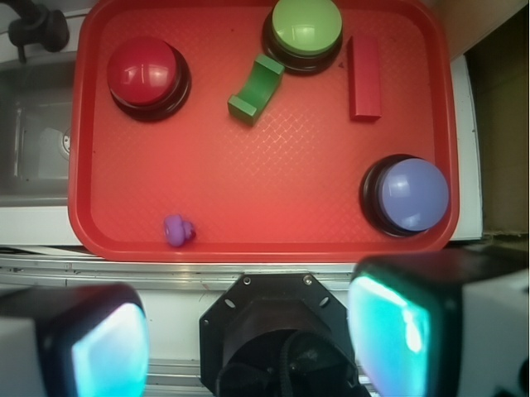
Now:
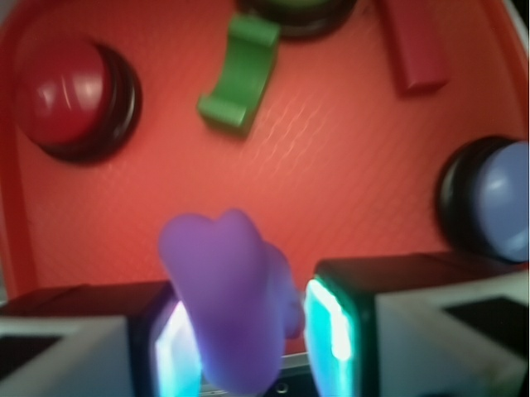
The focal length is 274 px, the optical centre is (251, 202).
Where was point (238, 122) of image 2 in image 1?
[251, 116]
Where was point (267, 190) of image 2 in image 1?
[258, 161]
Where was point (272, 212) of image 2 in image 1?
[259, 175]
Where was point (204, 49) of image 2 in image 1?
[236, 66]
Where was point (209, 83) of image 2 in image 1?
[235, 88]
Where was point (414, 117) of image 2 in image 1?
[357, 134]
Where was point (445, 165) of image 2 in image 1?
[370, 167]
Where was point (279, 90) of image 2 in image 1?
[278, 102]
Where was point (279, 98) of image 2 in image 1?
[277, 106]
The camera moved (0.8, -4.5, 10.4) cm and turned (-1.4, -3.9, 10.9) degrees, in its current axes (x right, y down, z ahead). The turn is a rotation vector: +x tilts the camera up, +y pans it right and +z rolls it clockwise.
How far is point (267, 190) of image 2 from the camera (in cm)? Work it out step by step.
Same point in image 1: (258, 161)
Lens distortion: small
Without the rotation = (258, 161) rotated by (1.4, 3.9, -10.9) degrees = (268, 152)
Disparity in y = 152 - 190 = -38 px
Pixels from centre = 152 - 202 = -50 px
Depth = (focal length * move down - pixels from centre * move ahead) / disparity = (274 * (-4.5) - (-50) * 10.4) / (-38) = (-1233 - (-520)) / (-38) = -713 / (-38) = 18.8 cm
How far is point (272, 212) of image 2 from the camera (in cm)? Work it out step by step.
Same point in image 1: (259, 175)
Lens distortion: small
Without the rotation = (259, 175) rotated by (1.4, 3.9, -10.9) degrees = (272, 165)
Disparity in y = 165 - 212 = -47 px
Pixels from centre = 165 - 202 = -37 px
Depth = (focal length * move down - pixels from centre * move ahead) / disparity = (274 * (-4.5) - (-37) * 10.4) / (-47) = (-1233 - (-384.8)) / (-47) = -848.2 / (-47) = 18.0 cm
